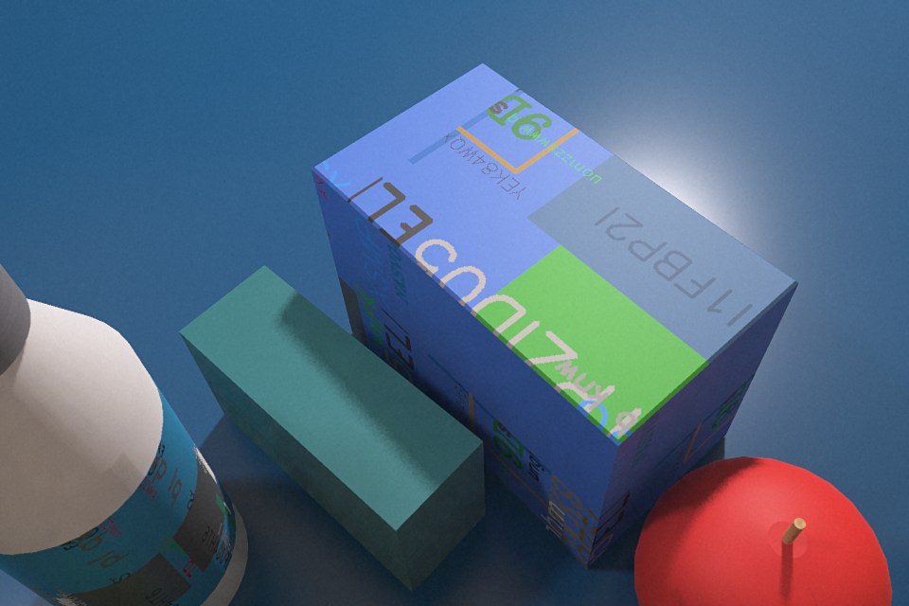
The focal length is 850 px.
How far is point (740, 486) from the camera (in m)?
0.21
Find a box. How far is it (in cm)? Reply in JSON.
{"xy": [547, 300], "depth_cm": 20.8}
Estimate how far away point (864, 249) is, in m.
0.32
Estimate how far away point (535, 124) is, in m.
0.24
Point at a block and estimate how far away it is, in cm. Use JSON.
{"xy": [342, 424], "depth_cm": 22.8}
